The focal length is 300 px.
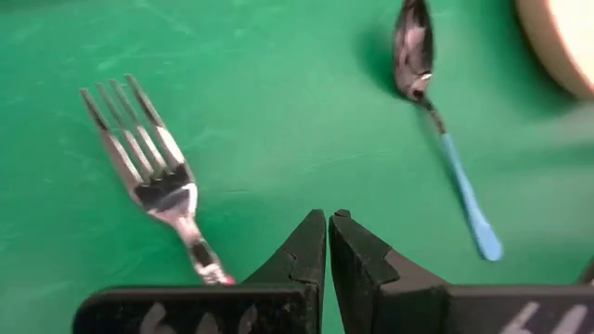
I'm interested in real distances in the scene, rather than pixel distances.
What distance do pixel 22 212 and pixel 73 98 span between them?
0.051 metres

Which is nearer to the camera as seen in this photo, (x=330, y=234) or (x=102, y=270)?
(x=330, y=234)

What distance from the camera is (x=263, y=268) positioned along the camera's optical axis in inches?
2.54

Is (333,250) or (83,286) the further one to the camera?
(83,286)

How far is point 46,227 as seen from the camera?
4.88 inches

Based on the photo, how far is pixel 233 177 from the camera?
15.8 centimetres

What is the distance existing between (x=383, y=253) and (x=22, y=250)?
141mm

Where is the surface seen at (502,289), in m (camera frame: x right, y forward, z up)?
(0.024, 0.035, -0.014)

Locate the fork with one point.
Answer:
[153, 172]

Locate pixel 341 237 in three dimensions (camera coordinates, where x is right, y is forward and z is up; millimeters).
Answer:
(12, 83, -18)

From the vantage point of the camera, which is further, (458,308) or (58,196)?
(58,196)

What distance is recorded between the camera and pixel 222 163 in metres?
0.156

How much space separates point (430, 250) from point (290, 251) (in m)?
0.173

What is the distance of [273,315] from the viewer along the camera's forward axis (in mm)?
36

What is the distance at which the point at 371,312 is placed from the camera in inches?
2.42

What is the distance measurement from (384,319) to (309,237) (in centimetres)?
2.9

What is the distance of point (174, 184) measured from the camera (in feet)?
0.436

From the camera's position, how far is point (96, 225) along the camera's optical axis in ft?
0.431
